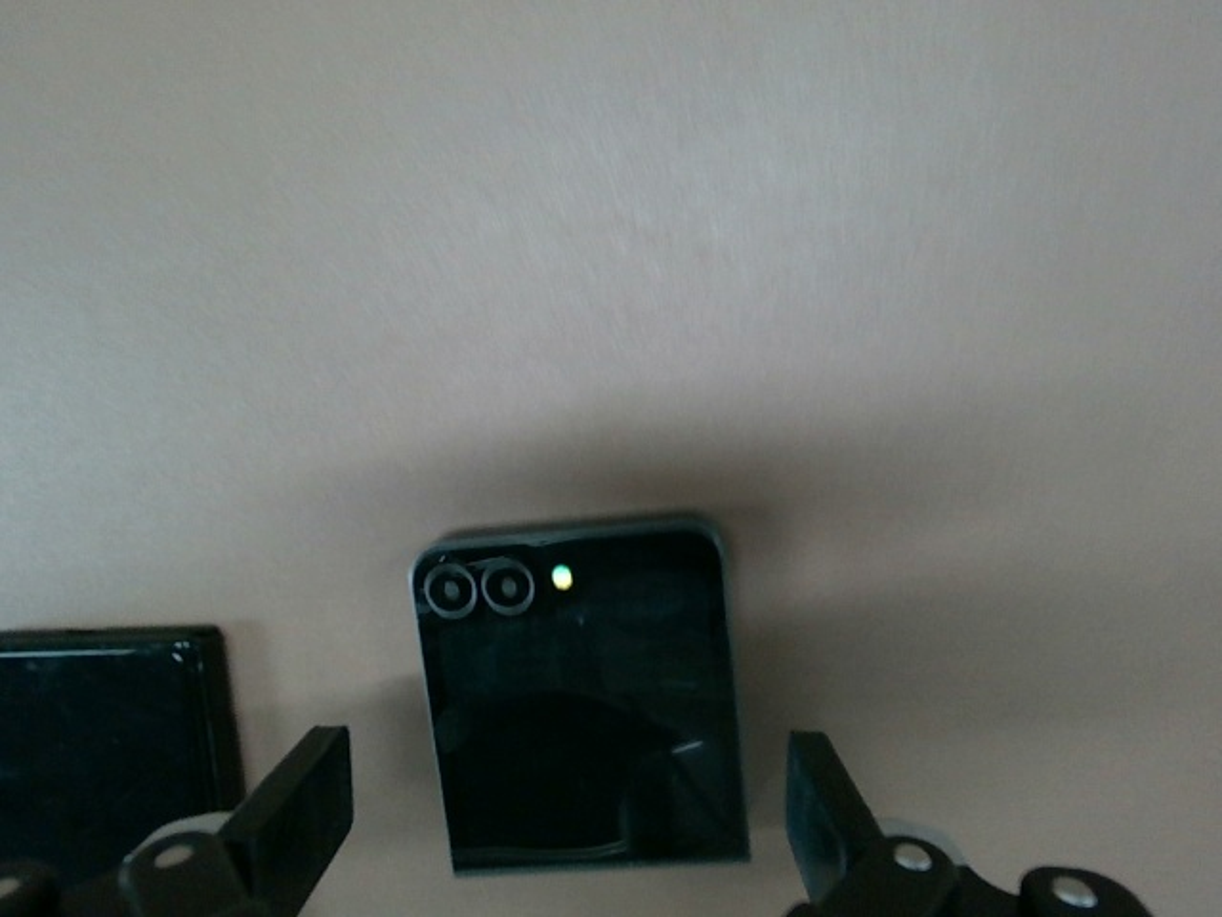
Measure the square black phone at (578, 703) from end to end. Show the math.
Actual span ≈ 8.2 cm
Endpoints: (562, 523), (593, 864)
Span in pixels = √((593 - 562)² + (864 - 523)²) = 342 px
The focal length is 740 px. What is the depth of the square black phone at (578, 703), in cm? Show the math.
Depth = focal length × actual span / span in pixels = 740 × 8.2 / 342 = 17.7 cm
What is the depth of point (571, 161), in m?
0.164
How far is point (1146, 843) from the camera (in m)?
0.177
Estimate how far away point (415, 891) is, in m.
0.194
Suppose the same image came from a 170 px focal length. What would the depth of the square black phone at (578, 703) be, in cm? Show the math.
Depth = focal length × actual span / span in pixels = 170 × 8.2 / 342 = 4.1 cm
